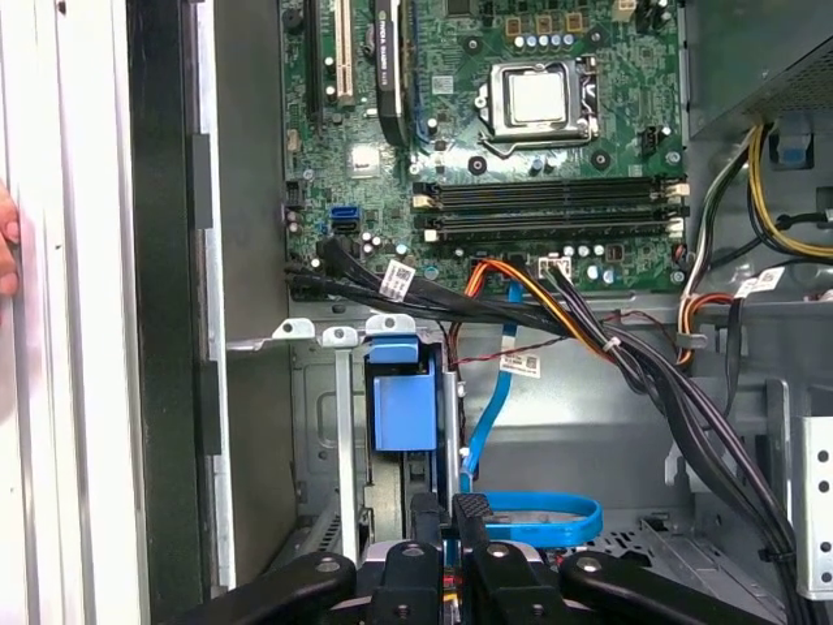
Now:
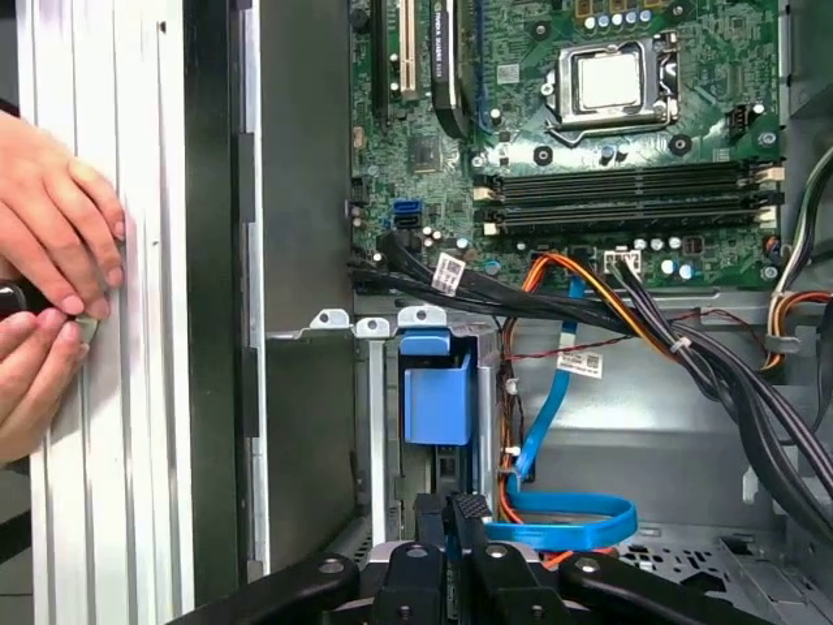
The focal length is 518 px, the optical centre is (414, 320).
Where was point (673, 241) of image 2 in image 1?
[597, 248]
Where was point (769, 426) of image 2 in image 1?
[692, 414]
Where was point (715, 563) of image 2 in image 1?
[639, 541]
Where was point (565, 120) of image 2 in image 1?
[498, 132]
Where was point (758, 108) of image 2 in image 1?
[666, 130]
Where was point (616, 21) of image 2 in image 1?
[542, 42]
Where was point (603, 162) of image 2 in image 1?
[533, 173]
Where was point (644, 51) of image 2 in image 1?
[568, 72]
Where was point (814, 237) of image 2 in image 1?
[712, 246]
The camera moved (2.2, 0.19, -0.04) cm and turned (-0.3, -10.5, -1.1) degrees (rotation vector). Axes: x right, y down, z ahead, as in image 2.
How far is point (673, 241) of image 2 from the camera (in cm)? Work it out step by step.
Match in image 1: (597, 248)
Lens distortion: small
Without the rotation = (597, 248) rotated by (0.3, 10.5, 1.1) degrees = (714, 244)
Shift in x = 714 - 673 = 41 px
Pixels from centre = 714 - 414 = 300 px
Depth = (focal length * move right - pixels from centre * move ahead) / shift = (518 * 2.2 - 300 * (-0.04)) / 41 = (1139.6 - (-12)) / 41 = 1151.6 / 41 = 28.1 cm
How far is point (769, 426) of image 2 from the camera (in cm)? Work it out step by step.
Match in image 1: (692, 414)
Lens distortion: small
Without the rotation = (692, 414) rotated by (0.3, 10.5, 1.1) degrees = (827, 430)
Shift in x = 827 - 769 = 58 px
Pixels from centre = 827 - 414 = 413 px
Depth = (focal length * move right - pixels from centre * move ahead) / shift = (518 * 2.2 - 413 * (-0.04)) / 58 = (1139.6 - (-16.52)) / 58 = 1156.12 / 58 = 19.9 cm
